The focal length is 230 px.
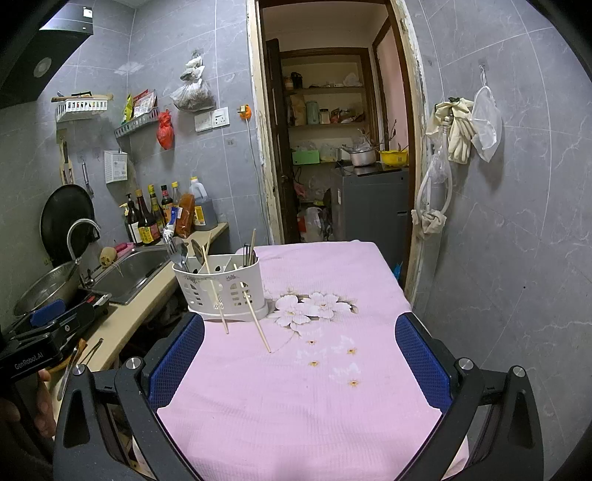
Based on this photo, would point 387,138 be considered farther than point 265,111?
Yes

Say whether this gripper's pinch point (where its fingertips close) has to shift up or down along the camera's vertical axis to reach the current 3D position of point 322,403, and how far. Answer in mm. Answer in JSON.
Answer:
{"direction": "down", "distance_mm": 182}

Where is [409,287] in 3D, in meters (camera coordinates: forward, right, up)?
(1.194, 0.650, -0.219)

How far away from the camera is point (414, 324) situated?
0.088 metres

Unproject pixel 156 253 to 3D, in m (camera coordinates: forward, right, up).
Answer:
(0.867, -0.624, -0.017)

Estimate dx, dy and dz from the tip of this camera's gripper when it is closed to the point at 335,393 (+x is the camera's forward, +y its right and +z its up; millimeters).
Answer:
(155, 54, -175)

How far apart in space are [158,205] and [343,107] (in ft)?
6.300

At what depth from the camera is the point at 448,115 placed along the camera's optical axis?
0.619 metres

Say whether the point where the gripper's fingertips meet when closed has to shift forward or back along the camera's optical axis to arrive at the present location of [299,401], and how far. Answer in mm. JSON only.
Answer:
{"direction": "forward", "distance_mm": 148}

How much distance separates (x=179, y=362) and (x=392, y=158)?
1565 mm

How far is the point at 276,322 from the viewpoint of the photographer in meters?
0.439

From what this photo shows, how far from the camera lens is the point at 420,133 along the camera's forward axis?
822mm

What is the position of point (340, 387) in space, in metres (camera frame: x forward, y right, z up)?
(0.292, 0.064, -0.206)

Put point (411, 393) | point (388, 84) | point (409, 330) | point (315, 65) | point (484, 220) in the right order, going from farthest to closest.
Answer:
point (315, 65), point (388, 84), point (484, 220), point (411, 393), point (409, 330)

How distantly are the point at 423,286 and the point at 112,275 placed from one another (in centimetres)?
155.3

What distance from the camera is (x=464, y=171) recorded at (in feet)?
2.299

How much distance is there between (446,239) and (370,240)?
56.5cm

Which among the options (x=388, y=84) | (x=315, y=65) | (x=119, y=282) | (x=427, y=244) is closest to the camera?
(x=119, y=282)

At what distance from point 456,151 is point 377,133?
1424 millimetres

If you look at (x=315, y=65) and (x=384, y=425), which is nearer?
(x=384, y=425)

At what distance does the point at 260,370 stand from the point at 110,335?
0.404m

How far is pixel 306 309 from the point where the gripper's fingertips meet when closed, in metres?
0.356

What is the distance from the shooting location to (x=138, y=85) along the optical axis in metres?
0.756

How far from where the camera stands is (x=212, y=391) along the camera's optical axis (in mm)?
294

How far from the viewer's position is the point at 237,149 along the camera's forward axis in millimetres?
921

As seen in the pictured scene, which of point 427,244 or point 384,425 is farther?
point 427,244

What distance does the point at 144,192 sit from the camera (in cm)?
102.3
